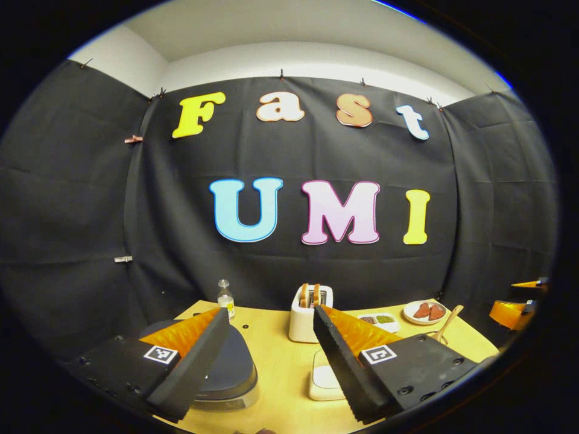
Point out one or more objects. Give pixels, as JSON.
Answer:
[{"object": "rice cooker", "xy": [239, 367]}]

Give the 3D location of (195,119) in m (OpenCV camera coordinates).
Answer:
(-0.498, -0.613, 0.830)

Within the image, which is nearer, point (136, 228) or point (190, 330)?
point (190, 330)

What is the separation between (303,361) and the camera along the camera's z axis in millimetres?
403

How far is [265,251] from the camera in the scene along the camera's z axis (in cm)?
82.1

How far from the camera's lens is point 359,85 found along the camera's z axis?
787 millimetres

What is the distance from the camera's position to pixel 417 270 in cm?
78.5

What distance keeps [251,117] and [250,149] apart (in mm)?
210

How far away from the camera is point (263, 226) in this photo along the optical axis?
2.705 ft

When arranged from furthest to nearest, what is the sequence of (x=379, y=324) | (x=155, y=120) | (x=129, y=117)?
1. (x=155, y=120)
2. (x=129, y=117)
3. (x=379, y=324)

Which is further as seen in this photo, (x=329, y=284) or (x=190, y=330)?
(x=329, y=284)

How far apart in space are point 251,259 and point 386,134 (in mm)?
936

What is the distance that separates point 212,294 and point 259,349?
456mm

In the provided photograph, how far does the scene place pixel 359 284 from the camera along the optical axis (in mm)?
802

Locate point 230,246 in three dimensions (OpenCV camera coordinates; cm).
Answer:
(-26.2, 15.0, 82.7)

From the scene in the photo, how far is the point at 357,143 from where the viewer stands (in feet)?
2.627

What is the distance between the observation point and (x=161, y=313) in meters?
0.769

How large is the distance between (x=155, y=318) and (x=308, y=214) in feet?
3.480
